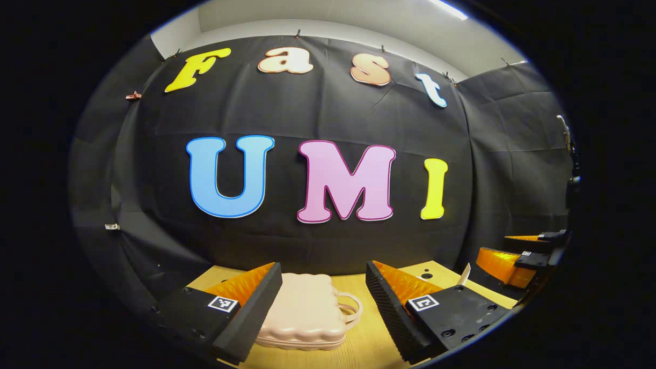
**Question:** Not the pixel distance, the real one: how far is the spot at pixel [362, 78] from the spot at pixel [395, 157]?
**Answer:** 44.7 cm

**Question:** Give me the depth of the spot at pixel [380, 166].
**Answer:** 61.7 cm

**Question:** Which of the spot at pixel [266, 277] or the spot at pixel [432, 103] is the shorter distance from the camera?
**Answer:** The spot at pixel [266, 277]

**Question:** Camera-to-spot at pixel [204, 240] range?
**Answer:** 52.0 cm

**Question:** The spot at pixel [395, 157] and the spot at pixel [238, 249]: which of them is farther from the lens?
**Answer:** The spot at pixel [395, 157]

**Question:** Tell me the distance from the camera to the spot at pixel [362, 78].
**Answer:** 64.4 cm

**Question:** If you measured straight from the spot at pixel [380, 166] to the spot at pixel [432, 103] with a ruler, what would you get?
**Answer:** 57.2 cm

